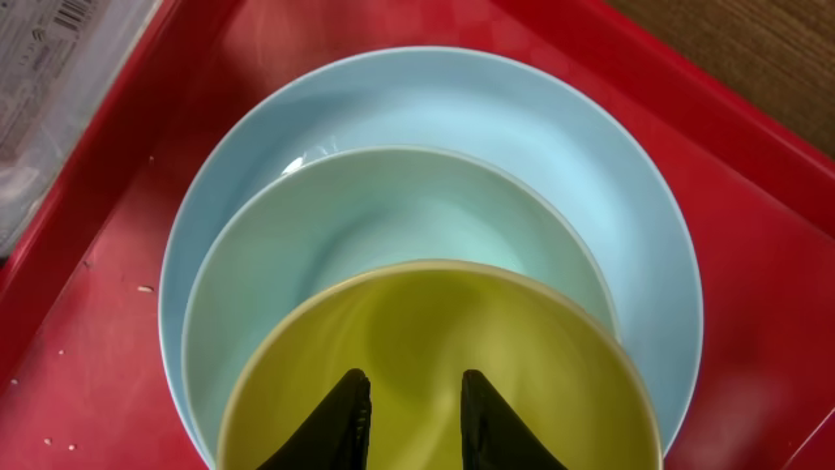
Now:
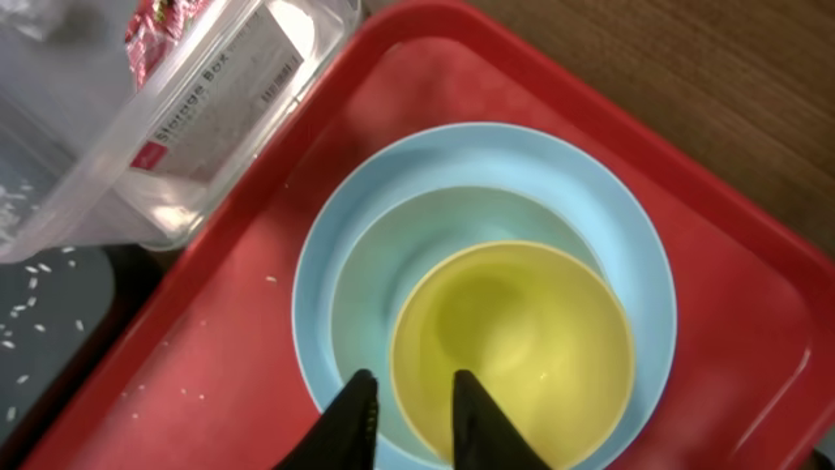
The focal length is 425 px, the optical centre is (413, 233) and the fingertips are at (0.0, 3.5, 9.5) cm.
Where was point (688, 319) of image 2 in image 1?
[714, 309]
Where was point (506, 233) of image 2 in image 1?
[452, 212]
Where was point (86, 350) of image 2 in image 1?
out of view
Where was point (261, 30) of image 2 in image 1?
out of view
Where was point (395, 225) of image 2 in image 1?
[295, 203]
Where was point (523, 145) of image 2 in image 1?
[480, 80]
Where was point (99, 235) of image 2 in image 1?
out of view
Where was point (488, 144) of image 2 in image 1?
[428, 80]
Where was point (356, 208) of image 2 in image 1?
[245, 184]
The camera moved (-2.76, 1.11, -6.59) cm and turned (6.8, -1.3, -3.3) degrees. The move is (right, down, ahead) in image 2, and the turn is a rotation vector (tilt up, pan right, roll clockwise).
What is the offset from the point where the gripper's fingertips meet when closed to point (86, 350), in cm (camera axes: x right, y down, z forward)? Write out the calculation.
Same point in image 1: out of view, so can't triangulate
Depth ≈ 21.0 cm
Right of the camera ≈ -16.4 cm
Down from the camera ≈ 5.8 cm
From the fingertips = (right, down, depth) − fingertips = (-16.4, 5.8, 21.0) − (0.0, 3.5, 9.5) = (-16.4, 2.3, 11.5) cm
Between the fingers? no
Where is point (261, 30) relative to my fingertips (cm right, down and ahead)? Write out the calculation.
Same point in image 1: out of view, so can't triangulate
Depth ≈ 16.0 cm
Right of the camera = (x − centre x) × depth ÷ focal length = (261 − 413) × 16.0 ÷ 425 = -5.7 cm
Down from the camera = (y − centre y) × depth ÷ focal length = (30 − 233) × 16.0 ÷ 425 = -7.6 cm
From the fingertips = (right, down, depth) − fingertips = (-5.7, -7.6, 16.0) − (0.0, 3.5, 9.5) = (-5.7, -11.1, 6.5) cm
Between the fingers? no
